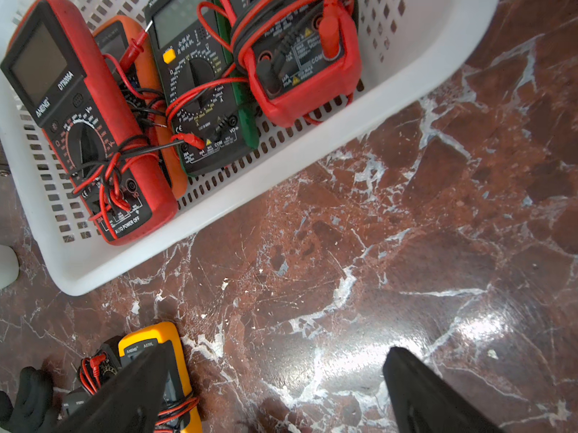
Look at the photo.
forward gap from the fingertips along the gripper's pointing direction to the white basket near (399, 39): 4.4 in
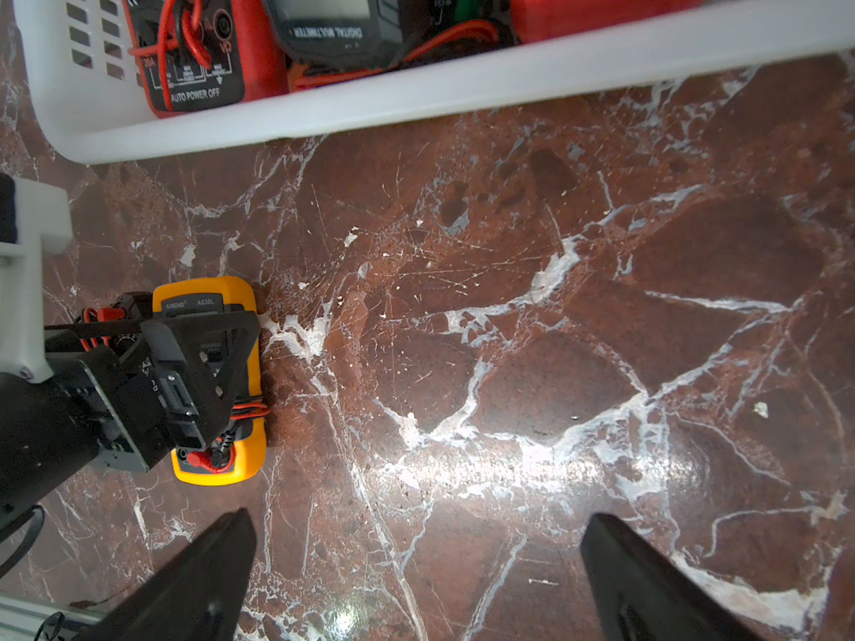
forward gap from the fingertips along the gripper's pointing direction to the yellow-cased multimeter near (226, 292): 6.8 in
